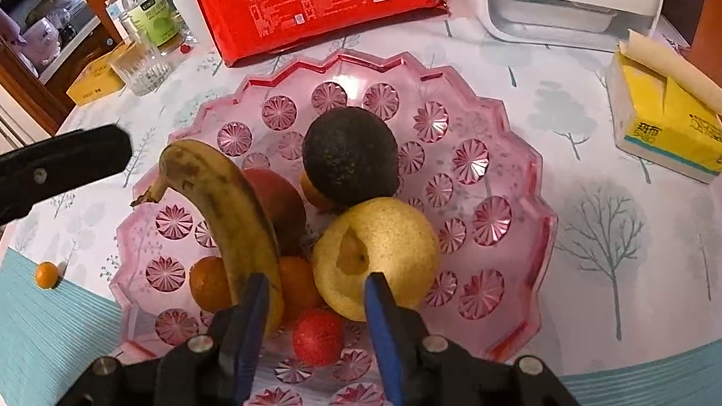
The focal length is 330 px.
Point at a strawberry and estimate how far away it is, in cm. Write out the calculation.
Pixel: (318, 336)
Edge pixels: (292, 337), (344, 338)
Apparent span = sqrt((344 - 292)^2 + (338 - 337)^2) = 52 px
True span ≈ 2.7 cm
Depth = focal length * true span / apparent span = 330 * 2.7 / 52 = 17.1 cm
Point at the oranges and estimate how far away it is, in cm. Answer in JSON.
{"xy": [207, 283], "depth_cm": 18.6}
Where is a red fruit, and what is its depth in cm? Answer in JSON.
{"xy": [283, 201], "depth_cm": 21.0}
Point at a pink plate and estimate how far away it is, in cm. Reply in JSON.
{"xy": [519, 169], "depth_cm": 15.6}
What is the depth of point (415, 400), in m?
0.064
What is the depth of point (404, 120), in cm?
23.3
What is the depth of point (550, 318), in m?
0.161
